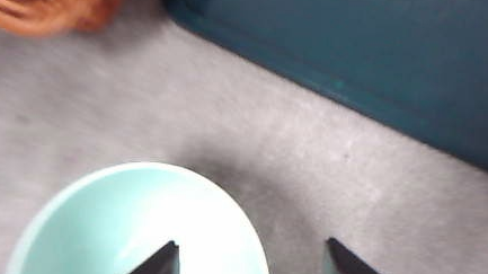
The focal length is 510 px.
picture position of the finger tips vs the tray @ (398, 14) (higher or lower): lower
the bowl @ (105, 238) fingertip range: 6 inches
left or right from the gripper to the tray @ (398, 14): right
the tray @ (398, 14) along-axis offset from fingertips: 8 inches
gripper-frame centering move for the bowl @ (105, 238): left: 3 inches, down: 3 inches
